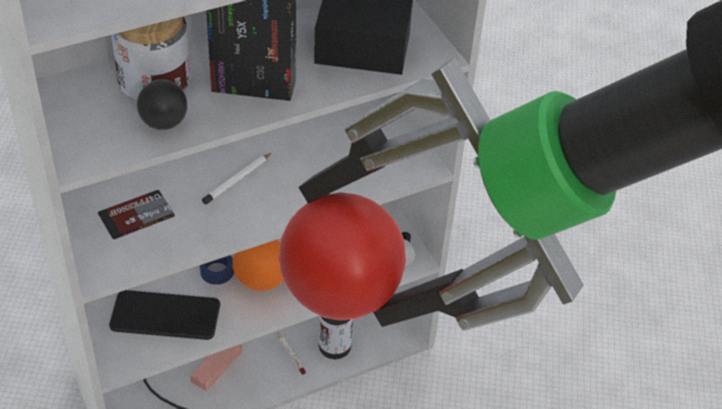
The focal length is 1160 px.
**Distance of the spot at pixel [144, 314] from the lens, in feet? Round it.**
Approximately 5 ft

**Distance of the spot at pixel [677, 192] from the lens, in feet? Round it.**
Approximately 7 ft

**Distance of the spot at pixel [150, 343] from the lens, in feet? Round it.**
Approximately 5 ft

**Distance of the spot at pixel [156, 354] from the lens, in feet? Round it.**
Approximately 5 ft

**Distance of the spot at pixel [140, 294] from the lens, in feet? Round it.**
Approximately 5 ft

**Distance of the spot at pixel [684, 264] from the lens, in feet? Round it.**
Approximately 7 ft

